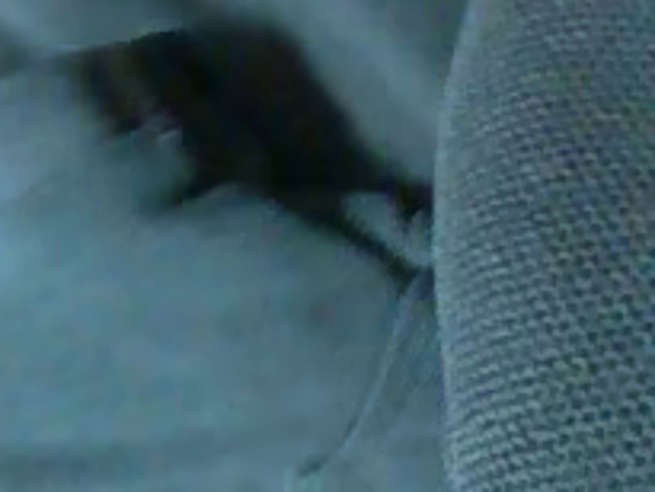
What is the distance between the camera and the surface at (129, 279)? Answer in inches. approx. 7.4 inches
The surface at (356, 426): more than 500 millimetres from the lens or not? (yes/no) no
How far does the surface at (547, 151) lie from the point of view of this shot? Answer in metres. approx. 0.081 metres
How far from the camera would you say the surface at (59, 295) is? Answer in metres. approx. 0.191 metres
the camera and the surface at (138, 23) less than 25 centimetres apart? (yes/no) yes
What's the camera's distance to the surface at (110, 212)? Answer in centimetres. approx. 18.0 centimetres
